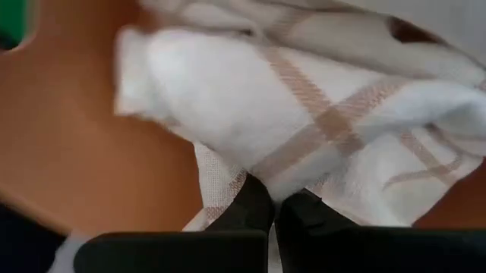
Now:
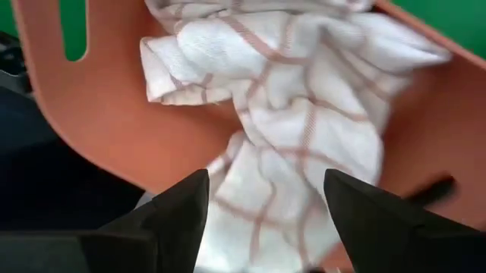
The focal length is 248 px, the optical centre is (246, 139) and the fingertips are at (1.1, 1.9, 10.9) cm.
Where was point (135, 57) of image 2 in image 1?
[107, 49]
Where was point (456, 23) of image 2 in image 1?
out of view
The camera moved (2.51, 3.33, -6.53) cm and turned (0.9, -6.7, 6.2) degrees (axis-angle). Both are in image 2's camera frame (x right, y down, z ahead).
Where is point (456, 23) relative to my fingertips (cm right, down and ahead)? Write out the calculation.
Match in image 1: out of view, so can't triangulate
Depth by eye ≈ 18.2 cm
Right of the camera ≈ 15.6 cm
Down from the camera ≈ -8.7 cm
From the fingertips = (right, down, depth) - fingertips = (15.6, -8.7, 18.2) - (1.1, 1.9, 10.9) = (14.5, -10.6, 7.3) cm
Between the fingers? no
